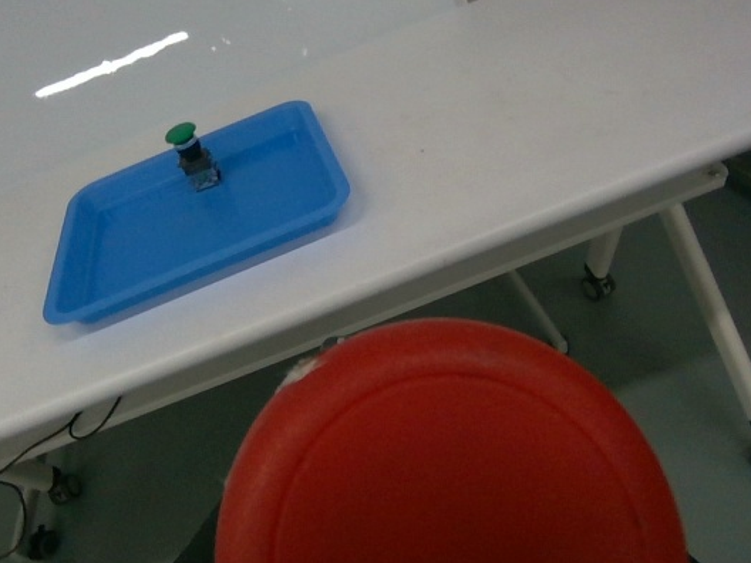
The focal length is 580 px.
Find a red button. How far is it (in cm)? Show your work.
Position in the image: (447, 454)
Edge pixels: (238, 454), (654, 454)
Size in the image = 654 - 238 = 416 px
Physical size: about 5.5 cm
Depth = focal length * physical size / size in the image = 580 * 5.5 / 416 = 7.7 cm
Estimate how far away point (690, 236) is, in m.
0.915
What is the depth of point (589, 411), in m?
0.074
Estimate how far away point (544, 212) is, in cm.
50.4
